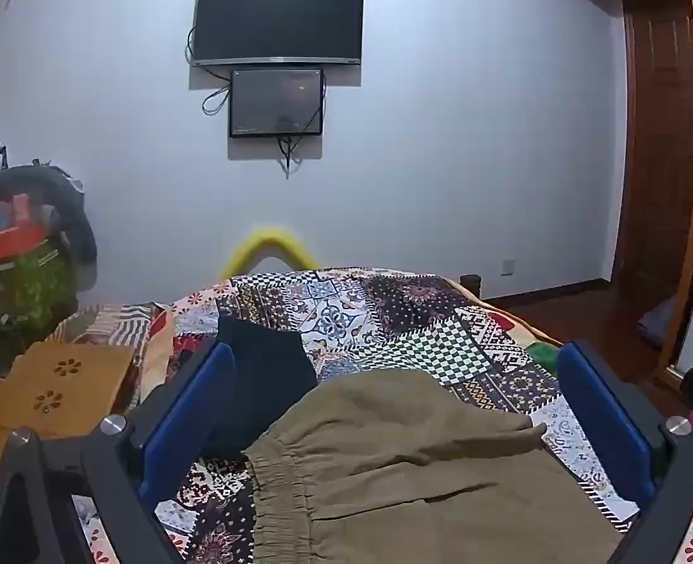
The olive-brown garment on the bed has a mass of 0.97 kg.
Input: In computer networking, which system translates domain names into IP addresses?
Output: DNS (Domain Name System)
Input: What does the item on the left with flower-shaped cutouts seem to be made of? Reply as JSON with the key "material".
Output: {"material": "wood"}
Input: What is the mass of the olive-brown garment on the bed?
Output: The olive-brown garment has a mass of 0.97 kg.
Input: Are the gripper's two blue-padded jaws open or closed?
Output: open
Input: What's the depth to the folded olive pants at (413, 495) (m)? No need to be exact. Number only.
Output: 0.3
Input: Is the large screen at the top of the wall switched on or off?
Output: switched off
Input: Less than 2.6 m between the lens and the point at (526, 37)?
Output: yes
